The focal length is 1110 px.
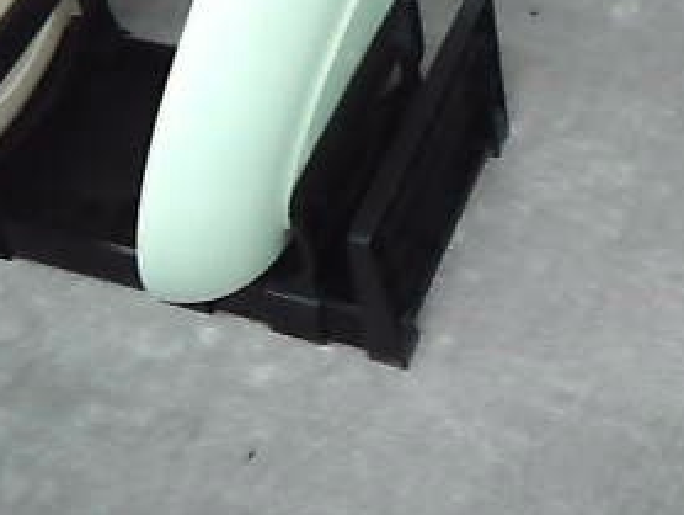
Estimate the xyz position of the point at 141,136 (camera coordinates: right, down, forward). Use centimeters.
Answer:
(-8.6, -5.1, 50.0)

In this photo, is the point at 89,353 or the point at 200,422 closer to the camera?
the point at 200,422

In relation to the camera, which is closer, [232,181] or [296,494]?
[232,181]

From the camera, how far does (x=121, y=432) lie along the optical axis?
16.71 inches

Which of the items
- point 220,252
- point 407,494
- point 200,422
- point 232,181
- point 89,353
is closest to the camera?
point 232,181

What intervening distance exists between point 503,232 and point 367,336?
3.04 inches

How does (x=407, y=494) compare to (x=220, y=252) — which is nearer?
(x=220, y=252)

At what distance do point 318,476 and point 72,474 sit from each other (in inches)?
3.61

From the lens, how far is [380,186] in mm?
368

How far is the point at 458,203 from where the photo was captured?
1.479 ft

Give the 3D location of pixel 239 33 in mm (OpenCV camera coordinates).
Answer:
(-25, -57, 293)

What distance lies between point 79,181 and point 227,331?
10.2cm

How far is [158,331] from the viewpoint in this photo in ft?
1.474

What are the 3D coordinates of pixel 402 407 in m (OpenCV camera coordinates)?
(0.022, 0.055, 0.407)

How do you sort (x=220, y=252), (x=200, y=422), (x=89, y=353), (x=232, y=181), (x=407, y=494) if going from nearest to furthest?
(x=232, y=181)
(x=220, y=252)
(x=407, y=494)
(x=200, y=422)
(x=89, y=353)

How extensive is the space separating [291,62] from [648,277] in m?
0.182

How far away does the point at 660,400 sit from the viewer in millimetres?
388

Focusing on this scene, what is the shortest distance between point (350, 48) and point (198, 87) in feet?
0.288

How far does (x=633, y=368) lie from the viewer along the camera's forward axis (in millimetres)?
398

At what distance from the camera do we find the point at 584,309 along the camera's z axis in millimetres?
417

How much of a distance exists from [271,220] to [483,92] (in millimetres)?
123

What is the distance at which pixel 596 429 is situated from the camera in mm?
387

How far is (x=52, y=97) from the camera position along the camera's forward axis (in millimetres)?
498
